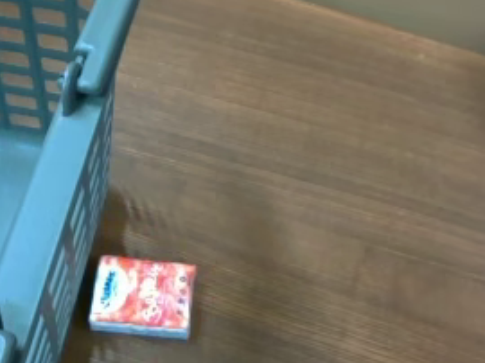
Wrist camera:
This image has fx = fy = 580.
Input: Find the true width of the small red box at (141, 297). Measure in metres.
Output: 0.071 m
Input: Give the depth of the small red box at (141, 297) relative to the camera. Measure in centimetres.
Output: 42.7 cm
